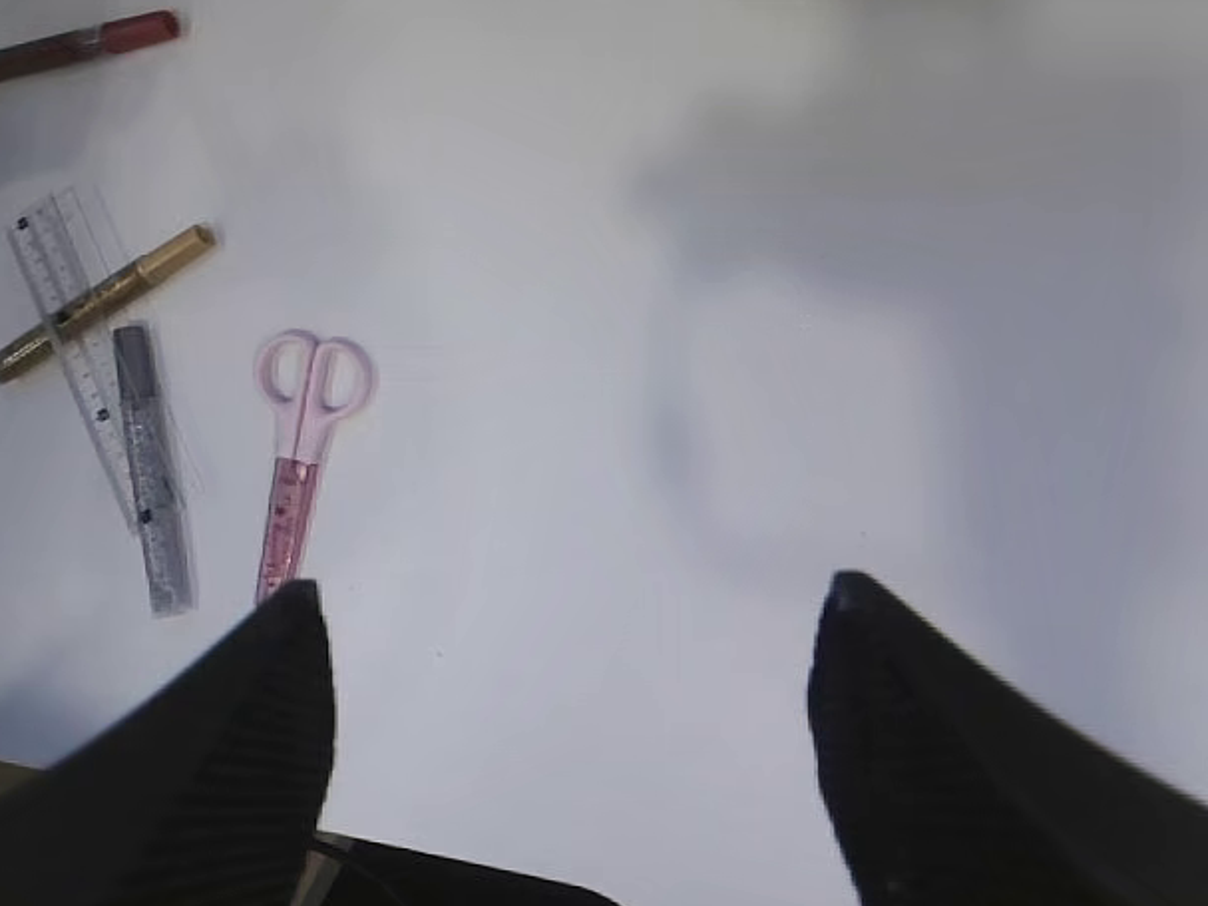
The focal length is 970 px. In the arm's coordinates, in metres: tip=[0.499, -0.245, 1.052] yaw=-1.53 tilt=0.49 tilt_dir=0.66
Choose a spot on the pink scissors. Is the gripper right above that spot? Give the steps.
Pink scissors: at (295, 466)
Where the gripper would land: (756, 442)
Offset right in the picture ≈ -0.198 m
Offset up in the picture ≈ -0.014 m
Picture right, in the arm's axes = (cos(yaw), sin(yaw)) = (cos(-1.53), sin(-1.53)) = (0.041, -0.999)
Picture up, in the arm's axes = (-sin(yaw), cos(yaw)) = (0.999, 0.041)
Move = offset right * picture right + offset up * picture up = -0.198 * (0.041, -0.999) + (-0.014) * (0.999, 0.041) = (-0.022, 0.197) m
New position = tip + move = (0.499, -0.245) + (-0.022, 0.197) = (0.477, -0.048) m
Length of the move = sqrt((-0.022)^2 + 0.197^2) = 0.198 m
Lined up (within 0.02 m)? 0.198 >= 0.02, so no
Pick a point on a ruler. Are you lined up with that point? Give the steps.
Ruler: at (62, 279)
Where the gripper would land: (756, 442)
Offset right in the picture ≈ -0.322 m
Offset up in the picture ≈ 0.070 m
Picture right, in the arm's axes = (cos(yaw), sin(yaw)) = (cos(-1.53), sin(-1.53)) = (0.041, -0.999)
Picture up, in the arm's axes = (-sin(yaw), cos(yaw)) = (0.999, 0.041)
Move = offset right * picture right + offset up * picture up = -0.322 * (0.041, -0.999) + 0.070 * (0.999, 0.041) = (0.057, 0.325) m
New position = tip + move = (0.499, -0.245) + (0.057, 0.325) = (0.556, 0.080) m
Length of the move = sqrt(0.057^2 + 0.325^2) = 0.330 m
Lined up (within 0.02 m)? 0.330 >= 0.02, so no
